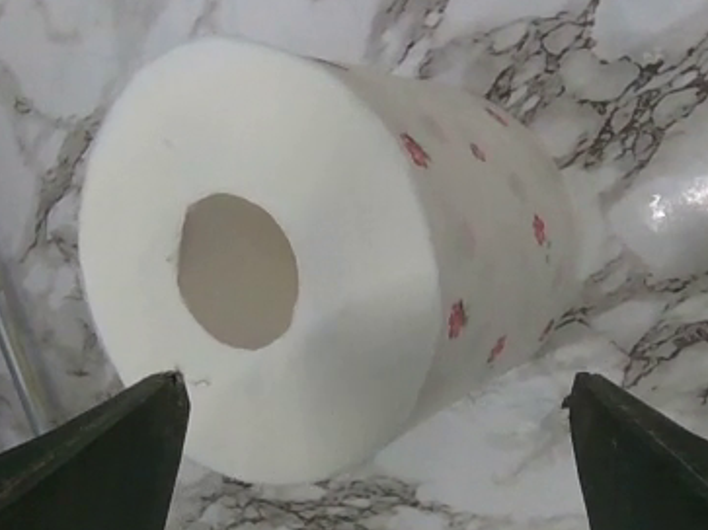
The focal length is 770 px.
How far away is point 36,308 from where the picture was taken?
0.411 m

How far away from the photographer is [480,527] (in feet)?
0.937

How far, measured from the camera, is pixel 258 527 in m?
0.345

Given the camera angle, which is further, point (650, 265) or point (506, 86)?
point (506, 86)

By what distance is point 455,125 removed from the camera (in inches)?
7.93

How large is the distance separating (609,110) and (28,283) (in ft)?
1.014

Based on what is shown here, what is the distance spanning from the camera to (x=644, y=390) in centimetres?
24.8

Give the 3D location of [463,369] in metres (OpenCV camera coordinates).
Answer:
(0.027, 0.026, 0.185)

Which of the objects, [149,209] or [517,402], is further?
[517,402]

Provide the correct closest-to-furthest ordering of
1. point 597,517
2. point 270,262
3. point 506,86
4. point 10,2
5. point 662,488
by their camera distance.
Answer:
point 662,488
point 597,517
point 270,262
point 506,86
point 10,2

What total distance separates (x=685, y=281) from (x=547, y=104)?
7.5cm

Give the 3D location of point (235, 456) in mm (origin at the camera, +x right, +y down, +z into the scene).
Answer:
(-30, 48, 192)

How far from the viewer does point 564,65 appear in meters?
0.252

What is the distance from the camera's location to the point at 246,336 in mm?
187

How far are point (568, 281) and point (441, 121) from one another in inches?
3.45

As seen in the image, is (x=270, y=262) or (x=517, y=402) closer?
(x=270, y=262)

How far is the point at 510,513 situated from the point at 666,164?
138mm

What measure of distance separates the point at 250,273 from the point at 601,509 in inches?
3.86

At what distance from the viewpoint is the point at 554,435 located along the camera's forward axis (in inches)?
10.49

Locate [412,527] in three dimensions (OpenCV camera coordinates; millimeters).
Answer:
(24, 105, 302)

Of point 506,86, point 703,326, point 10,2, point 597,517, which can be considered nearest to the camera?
point 597,517

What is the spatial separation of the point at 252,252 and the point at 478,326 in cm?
5.7

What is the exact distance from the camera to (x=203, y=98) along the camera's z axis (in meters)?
0.181
